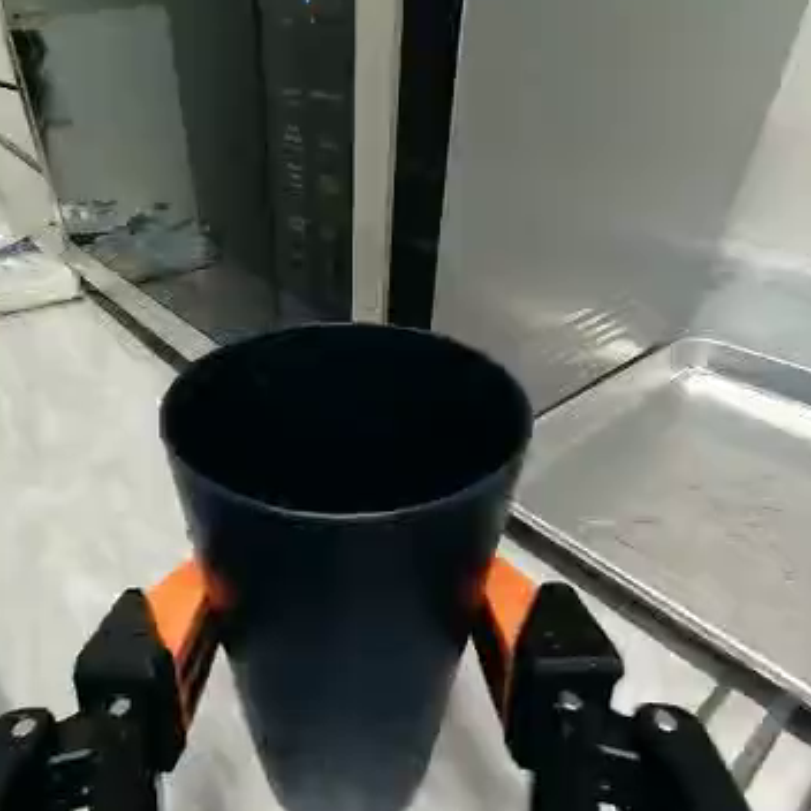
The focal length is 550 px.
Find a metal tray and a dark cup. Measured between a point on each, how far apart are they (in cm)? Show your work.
Metal tray: at (805, 517), depth ≈ 33.4 cm
Dark cup: at (344, 455), depth ≈ 18.5 cm
Difference across the image ≈ 28.5 cm
Depth difference = 33.4 - 18.5 = 14.9 cm
Straight-line distance = √(difference across the image² + depth difference²) = √(28.5² + 14.9²) = 32.2 cm
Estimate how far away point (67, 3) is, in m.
0.345
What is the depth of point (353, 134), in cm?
20.4
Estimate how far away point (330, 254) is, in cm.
24.4
